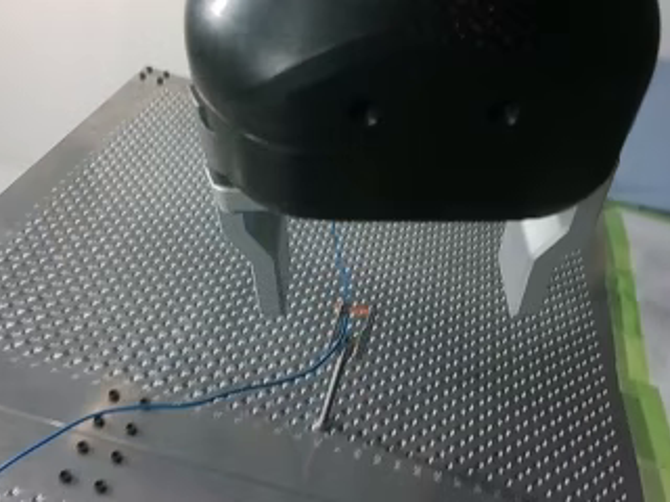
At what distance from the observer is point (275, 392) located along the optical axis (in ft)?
2.115

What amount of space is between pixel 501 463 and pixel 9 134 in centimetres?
175.8

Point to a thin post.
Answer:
(340, 367)

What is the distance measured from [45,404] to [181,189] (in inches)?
14.75

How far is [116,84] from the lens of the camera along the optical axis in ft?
5.577

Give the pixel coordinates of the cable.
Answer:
(162, 406)

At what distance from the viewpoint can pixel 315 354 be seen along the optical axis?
2.274ft

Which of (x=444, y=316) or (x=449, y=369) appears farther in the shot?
(x=444, y=316)

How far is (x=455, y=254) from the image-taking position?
2.920ft

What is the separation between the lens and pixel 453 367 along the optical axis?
2.356 ft

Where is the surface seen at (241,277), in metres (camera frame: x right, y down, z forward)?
(-0.112, 0.032, 0.768)

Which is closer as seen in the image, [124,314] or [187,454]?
[187,454]

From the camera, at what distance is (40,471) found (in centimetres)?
53.4

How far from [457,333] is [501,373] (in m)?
0.070

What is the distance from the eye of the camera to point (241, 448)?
0.587m

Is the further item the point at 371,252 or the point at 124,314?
the point at 371,252

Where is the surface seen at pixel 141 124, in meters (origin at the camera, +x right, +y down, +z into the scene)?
(-0.296, -0.193, 0.990)

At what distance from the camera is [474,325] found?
0.783 m
